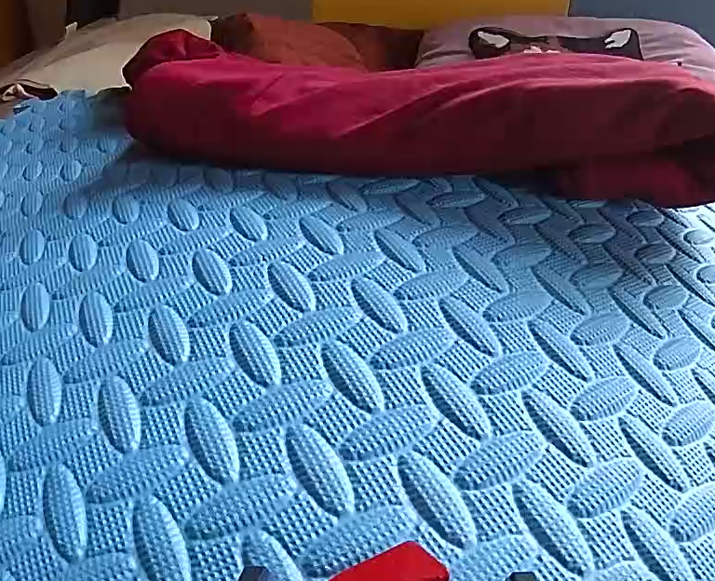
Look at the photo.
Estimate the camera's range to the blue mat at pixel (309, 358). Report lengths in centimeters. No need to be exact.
The depth is 18 cm.

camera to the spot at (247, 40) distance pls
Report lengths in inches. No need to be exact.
Its depth is about 20 in.

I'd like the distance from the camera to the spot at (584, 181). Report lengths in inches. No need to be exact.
It's about 10 in away.

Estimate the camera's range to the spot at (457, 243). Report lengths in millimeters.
About 233 mm.

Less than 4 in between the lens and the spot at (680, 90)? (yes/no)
no

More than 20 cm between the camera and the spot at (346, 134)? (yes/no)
yes

